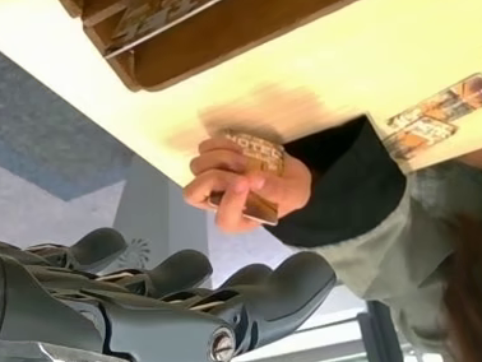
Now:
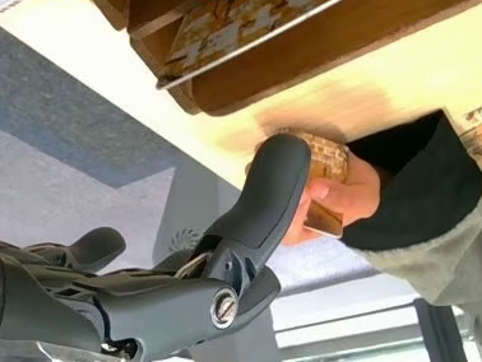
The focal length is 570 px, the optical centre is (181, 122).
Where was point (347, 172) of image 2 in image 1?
[282, 169]
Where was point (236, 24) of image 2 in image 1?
[166, 10]
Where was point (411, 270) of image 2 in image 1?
[340, 266]
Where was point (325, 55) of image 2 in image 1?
[239, 41]
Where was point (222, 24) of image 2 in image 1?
[155, 11]
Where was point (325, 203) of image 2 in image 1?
[261, 193]
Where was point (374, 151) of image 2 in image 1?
[306, 152]
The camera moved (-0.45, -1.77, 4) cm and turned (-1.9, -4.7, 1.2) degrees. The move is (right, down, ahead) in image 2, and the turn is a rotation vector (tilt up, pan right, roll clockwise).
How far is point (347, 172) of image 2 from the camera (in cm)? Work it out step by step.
Same point in image 1: (282, 169)
Lens distortion: small
With the camera's turn undone = (282, 169) rotated by (1.9, 4.7, -1.2) degrees = (332, 148)
Disparity in y = 148 - 172 = -24 px
Pixels from centre = 148 - 122 = 26 px
Depth = (focal length × move down - pixels from centre × move ahead) / disparity = (570 × (-1.77) - 26 × 4) / (-24) = (-1008.9 - 104) / (-24) = -1112.9 / (-24) = 46.4 cm
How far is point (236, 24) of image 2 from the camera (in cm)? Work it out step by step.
Same point in image 1: (166, 10)
Lens distortion: small
With the camera's turn undone = (166, 10) rotated by (1.9, 4.7, -1.2) degrees = (210, -10)
Disparity in y = -10 - 24 = -34 px
Pixels from centre = -10 - 122 = -132 px
Depth = (focal length × move down - pixels from centre × move ahead) / disparity = (570 × (-1.77) - (-132) × 4) / (-34) = (-1008.9 - (-528)) / (-34) = -480.9 / (-34) = 14.1 cm
